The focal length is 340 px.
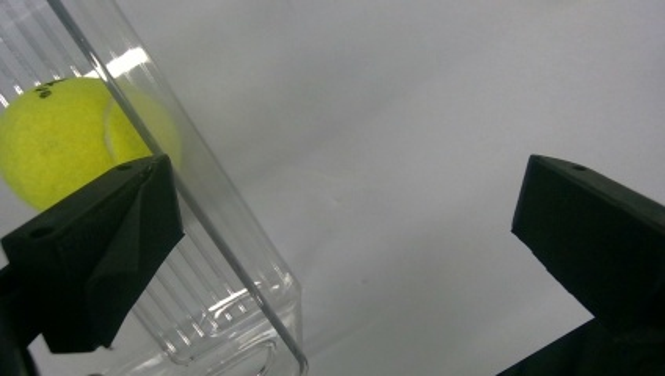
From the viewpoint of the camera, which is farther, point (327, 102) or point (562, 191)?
point (327, 102)

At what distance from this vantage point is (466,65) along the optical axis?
0.203 metres

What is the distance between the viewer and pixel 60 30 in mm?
180

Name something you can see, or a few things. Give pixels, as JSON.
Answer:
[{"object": "glossy ribbed clear plastic tray", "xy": [237, 300]}]

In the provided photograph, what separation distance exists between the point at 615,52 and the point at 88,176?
293 mm

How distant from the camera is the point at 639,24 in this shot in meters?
0.208

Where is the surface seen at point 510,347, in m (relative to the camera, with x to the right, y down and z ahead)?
(0.125, 0.112, 0.238)

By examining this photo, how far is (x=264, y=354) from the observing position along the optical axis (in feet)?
0.721

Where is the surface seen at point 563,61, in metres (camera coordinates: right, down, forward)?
(0.143, -0.078, 0.208)

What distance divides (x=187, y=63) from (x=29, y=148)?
0.089 meters

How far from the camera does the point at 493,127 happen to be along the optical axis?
0.211 metres

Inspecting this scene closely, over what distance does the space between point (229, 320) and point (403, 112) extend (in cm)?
16.8

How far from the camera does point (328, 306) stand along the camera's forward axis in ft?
0.720

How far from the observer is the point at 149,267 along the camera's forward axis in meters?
0.074

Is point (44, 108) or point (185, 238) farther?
point (185, 238)

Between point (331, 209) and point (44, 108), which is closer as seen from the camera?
point (44, 108)

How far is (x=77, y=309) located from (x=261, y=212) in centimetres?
14.9

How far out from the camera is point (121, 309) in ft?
0.214
